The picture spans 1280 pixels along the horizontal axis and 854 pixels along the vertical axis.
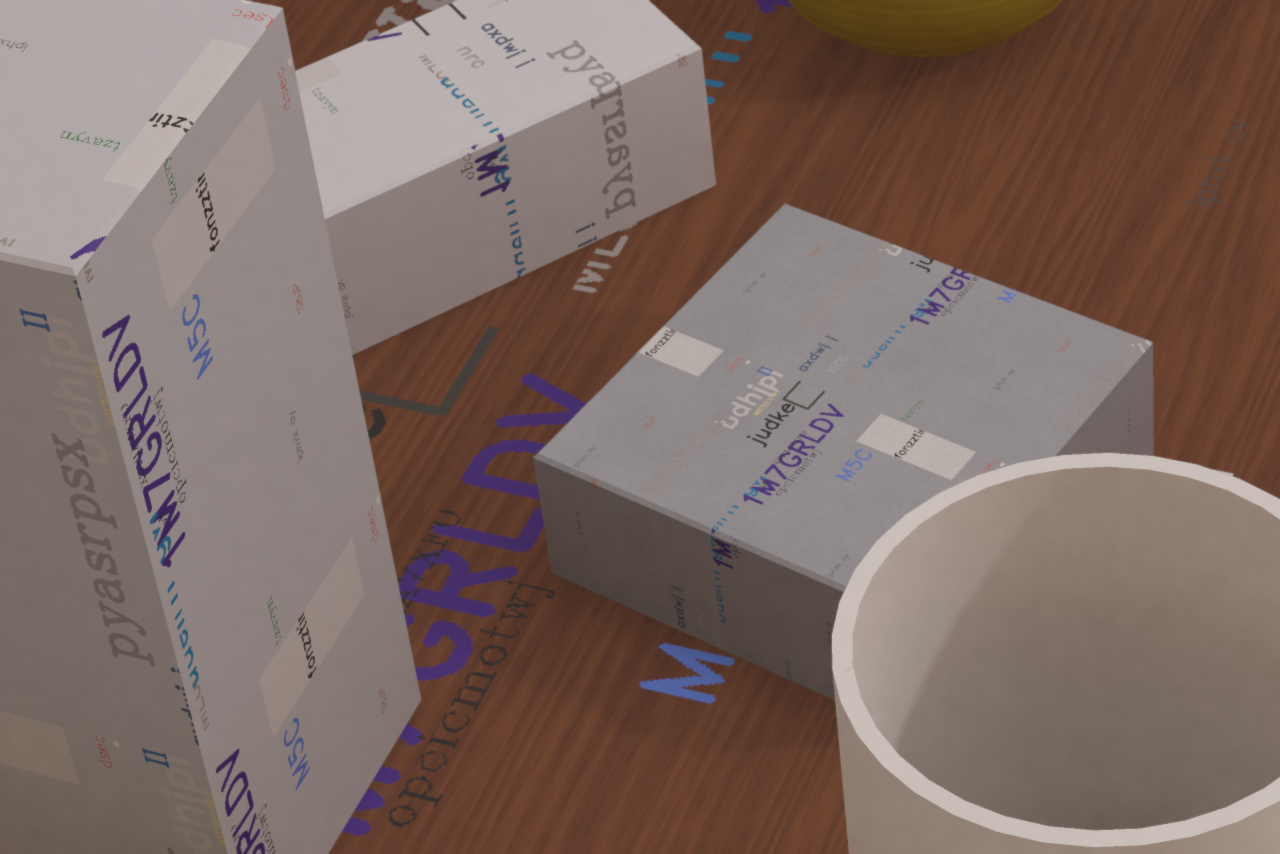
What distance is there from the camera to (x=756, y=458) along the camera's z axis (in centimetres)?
67.2

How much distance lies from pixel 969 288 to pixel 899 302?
0.044 feet

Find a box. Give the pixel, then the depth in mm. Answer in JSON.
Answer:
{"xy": [816, 432], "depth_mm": 676}

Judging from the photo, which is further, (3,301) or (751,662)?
(751,662)

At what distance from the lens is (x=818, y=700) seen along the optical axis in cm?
67.1

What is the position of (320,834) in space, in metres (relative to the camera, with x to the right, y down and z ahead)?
(-0.055, 0.071, 0.649)

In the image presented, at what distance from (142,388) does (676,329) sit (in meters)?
0.17

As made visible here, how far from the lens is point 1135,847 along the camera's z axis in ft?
1.70

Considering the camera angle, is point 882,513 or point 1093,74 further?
point 1093,74

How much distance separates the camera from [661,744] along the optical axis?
666 mm

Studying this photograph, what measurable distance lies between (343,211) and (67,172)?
0.18 metres

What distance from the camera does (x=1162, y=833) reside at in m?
0.52

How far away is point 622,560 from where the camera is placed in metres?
0.68

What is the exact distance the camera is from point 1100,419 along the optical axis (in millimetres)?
678

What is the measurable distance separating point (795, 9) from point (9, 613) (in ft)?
0.95

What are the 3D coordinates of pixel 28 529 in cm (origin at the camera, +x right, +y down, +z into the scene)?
(-9.4, 1.6, 57.7)

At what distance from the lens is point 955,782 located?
0.61m

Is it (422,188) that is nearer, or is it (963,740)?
(963,740)
